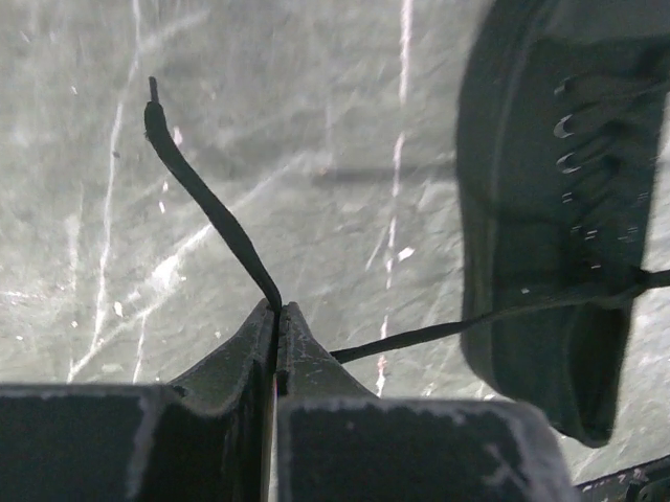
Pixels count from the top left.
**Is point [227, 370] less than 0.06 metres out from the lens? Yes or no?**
No

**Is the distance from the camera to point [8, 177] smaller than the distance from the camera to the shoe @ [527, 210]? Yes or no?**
Yes

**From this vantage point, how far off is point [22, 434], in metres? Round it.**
0.03 metres, roughly.

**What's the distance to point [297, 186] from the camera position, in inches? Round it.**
I'd say 8 inches.

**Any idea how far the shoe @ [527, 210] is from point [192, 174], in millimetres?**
approx 153 millimetres

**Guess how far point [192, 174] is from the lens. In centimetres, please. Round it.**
19 centimetres from the camera.

